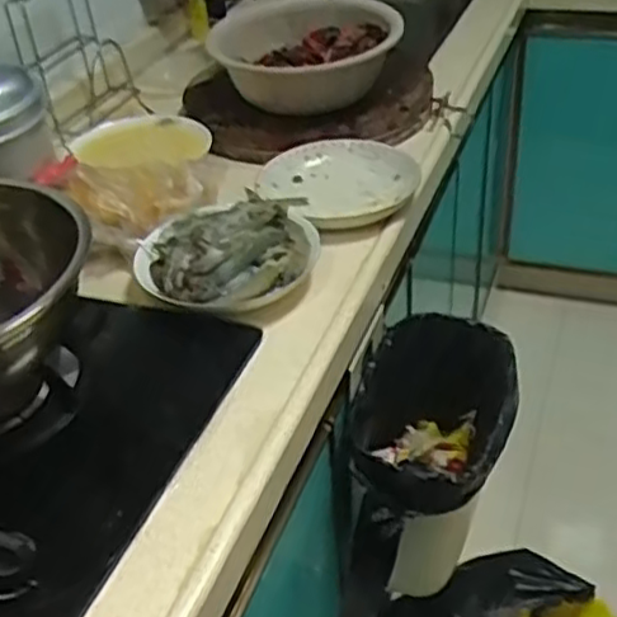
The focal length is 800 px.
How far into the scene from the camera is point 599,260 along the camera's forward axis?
100.58 inches

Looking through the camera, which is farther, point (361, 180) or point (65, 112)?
point (65, 112)

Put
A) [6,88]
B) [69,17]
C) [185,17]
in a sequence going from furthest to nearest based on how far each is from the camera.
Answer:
[185,17], [69,17], [6,88]

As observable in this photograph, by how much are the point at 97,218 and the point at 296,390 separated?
12.81 inches

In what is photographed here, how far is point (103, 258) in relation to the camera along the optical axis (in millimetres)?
919

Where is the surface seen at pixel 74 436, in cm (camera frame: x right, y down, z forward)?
(-24.2, 13.2, 82.3)

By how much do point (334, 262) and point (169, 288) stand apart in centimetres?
18.2

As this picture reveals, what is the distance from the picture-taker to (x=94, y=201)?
0.885 meters

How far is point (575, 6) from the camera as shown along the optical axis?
1693 mm

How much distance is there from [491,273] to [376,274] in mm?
1291

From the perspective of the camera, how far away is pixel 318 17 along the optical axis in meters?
1.217

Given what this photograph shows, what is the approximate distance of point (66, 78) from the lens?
1291 millimetres

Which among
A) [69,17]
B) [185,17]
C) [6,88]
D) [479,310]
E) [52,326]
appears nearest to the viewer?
[52,326]

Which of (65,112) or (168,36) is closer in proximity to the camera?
(65,112)

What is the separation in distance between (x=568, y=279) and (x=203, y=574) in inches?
67.27

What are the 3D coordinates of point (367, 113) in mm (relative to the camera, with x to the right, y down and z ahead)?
(81, -266, 1105)

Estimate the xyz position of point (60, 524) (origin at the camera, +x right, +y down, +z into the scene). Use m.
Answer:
(-0.247, 0.216, 0.792)

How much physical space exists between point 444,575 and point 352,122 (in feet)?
2.014

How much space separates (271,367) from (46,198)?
258 millimetres

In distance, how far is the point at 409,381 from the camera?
3.445 feet

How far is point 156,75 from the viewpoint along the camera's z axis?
1429 mm

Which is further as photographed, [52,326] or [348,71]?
[348,71]

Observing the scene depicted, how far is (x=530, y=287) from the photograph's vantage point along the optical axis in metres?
2.151
